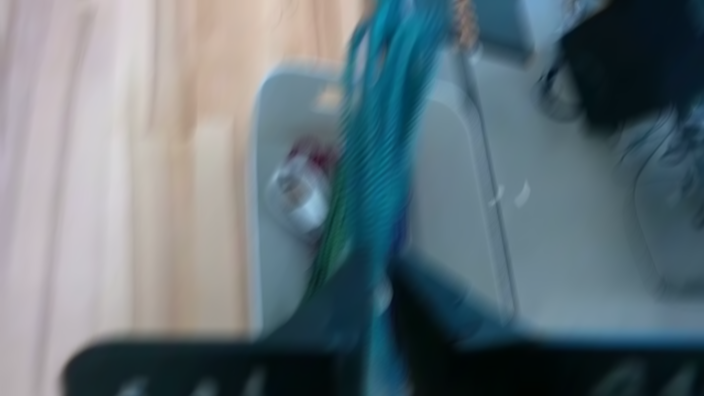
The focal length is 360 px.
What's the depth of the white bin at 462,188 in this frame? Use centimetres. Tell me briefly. Approximately 22.9 cm.
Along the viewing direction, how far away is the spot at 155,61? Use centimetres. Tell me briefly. 23.0 cm, roughly.
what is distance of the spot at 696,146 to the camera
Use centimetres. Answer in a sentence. It's 211.1 cm away.
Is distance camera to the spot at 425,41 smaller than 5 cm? No.
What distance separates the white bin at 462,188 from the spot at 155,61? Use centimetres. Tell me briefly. ~21.6 cm
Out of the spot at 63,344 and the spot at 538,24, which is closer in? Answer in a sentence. It's the spot at 63,344.
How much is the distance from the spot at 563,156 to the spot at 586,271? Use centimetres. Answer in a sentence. My estimate is 61.6 cm.
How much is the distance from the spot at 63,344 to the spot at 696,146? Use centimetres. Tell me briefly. About 297.2 cm apart.
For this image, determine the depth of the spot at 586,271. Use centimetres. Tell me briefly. Maybe 179.9 cm.
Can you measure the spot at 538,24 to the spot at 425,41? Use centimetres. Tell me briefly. About 247.7 cm apart.
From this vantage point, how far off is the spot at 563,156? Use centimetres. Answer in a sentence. I'd estimate 193.5 cm.
